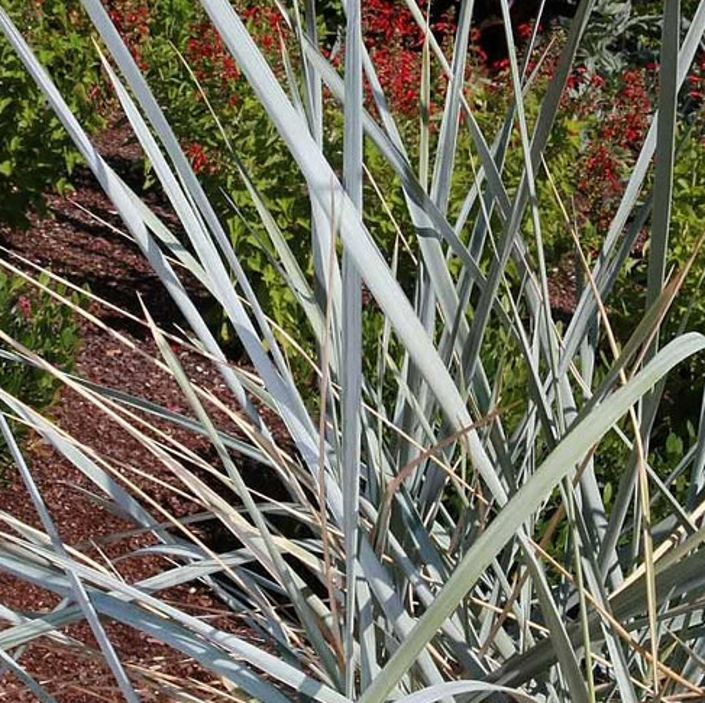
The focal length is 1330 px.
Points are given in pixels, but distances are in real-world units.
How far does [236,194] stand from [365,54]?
9.00 ft

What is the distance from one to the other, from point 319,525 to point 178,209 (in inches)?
13.3

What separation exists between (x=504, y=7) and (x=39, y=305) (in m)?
2.48

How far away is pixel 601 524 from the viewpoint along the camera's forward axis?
5.04 ft

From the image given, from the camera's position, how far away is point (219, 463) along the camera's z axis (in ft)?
12.5

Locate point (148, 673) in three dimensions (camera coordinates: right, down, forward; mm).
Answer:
(-204, 322, 1339)

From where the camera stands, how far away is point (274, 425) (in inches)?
147

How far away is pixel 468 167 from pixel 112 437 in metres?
1.64

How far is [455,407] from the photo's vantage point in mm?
997

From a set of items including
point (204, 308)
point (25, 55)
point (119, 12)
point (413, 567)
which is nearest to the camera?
point (25, 55)

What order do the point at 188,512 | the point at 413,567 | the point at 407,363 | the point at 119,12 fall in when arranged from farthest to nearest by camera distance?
1. the point at 119,12
2. the point at 188,512
3. the point at 407,363
4. the point at 413,567

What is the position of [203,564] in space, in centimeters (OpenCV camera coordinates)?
(-15, 21, 133)

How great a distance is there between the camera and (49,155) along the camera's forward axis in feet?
14.7

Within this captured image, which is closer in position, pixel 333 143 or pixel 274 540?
pixel 274 540

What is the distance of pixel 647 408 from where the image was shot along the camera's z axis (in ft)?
4.59

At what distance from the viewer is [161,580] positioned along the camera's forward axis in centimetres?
135

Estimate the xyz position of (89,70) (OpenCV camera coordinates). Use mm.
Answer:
(-969, -1035, 4854)

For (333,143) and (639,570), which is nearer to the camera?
(639,570)

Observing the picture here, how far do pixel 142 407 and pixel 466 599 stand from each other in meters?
0.41

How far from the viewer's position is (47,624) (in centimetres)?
125

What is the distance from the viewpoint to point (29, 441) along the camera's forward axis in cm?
349

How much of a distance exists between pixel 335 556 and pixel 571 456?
0.71m

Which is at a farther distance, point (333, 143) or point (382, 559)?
point (333, 143)
